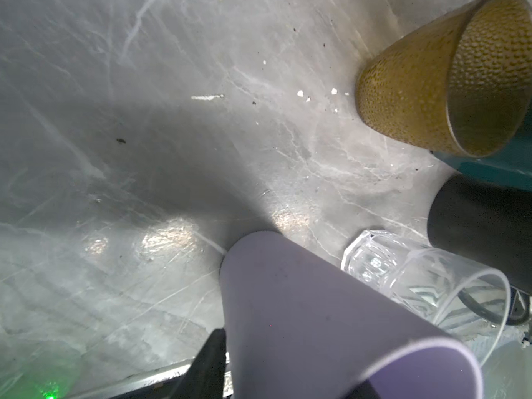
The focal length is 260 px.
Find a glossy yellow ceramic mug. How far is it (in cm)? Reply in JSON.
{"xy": [443, 93], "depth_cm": 12.0}
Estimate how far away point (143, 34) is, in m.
0.13
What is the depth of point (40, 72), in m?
0.12
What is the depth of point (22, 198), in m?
0.13
